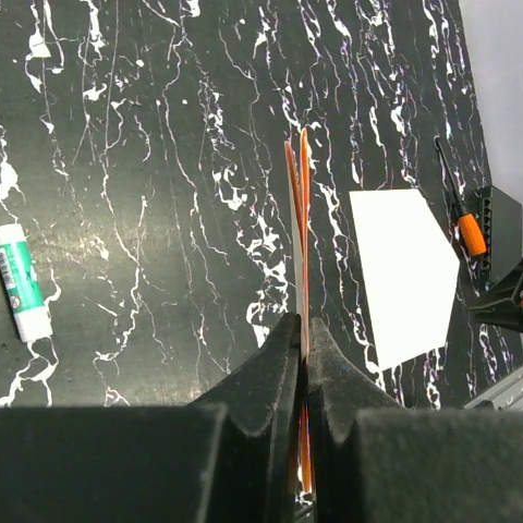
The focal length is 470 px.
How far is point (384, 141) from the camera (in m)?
0.625
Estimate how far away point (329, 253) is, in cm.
53.7
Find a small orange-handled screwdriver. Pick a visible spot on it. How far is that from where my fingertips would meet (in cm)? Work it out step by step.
Where the fingertips would meet: pixel (302, 322), depth ≈ 14.9 cm
Small orange-handled screwdriver: pixel (470, 233), depth ≈ 71.0 cm
Forward = object depth - fingertip depth = 71.0 - 14.9 = 56.1 cm
Right of the fingertips ≈ 24.5 cm
Down from the fingertips ≈ -6.7 cm
Distance = √(forward² + right² + down²) = √(56.1² + 24.5² + (-6.7)²) = 61.6 cm
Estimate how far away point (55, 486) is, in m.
0.030
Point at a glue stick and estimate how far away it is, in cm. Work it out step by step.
Position in the image: (8, 239)
Edge pixels: (4, 226), (38, 339)
Apparent size = √((38 - 4)² + (339 - 226)²) = 118 px
Actual size ≈ 8.1 cm
Depth = focal length × actual size / apparent size = 470 × 8.1 / 118 = 32.3 cm
